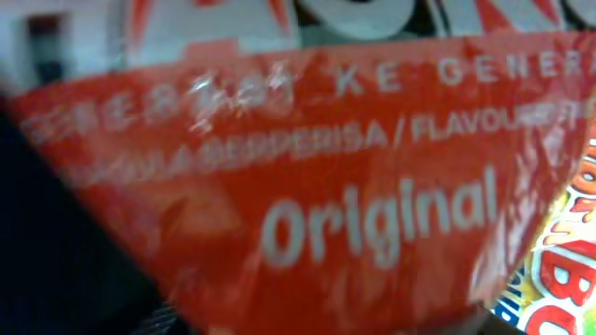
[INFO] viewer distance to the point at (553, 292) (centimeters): 11.1
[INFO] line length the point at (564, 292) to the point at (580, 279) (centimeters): 0.8
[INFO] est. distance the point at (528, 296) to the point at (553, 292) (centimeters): 1.0
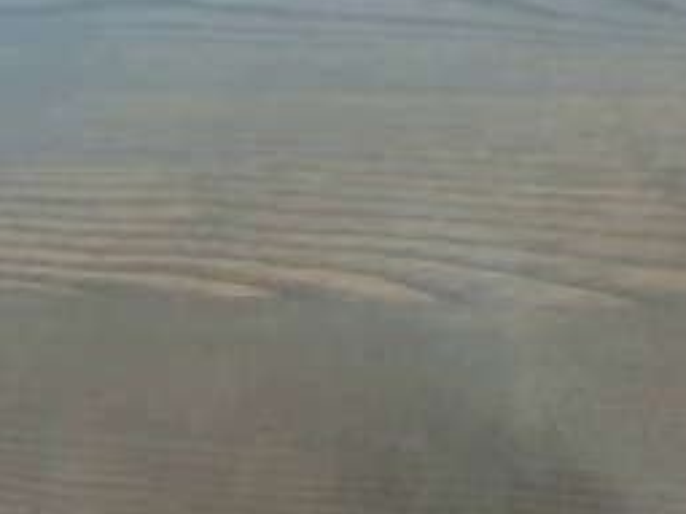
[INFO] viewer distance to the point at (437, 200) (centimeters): 37.0
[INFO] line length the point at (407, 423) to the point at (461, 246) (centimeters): 8.8
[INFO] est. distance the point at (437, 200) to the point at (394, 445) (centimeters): 12.5
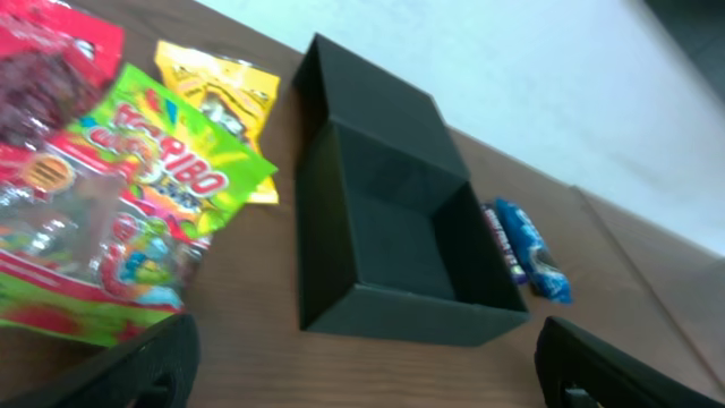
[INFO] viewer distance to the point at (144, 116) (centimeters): 27.6
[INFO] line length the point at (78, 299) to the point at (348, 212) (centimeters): 17.0
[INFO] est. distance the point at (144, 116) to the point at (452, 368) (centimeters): 34.6
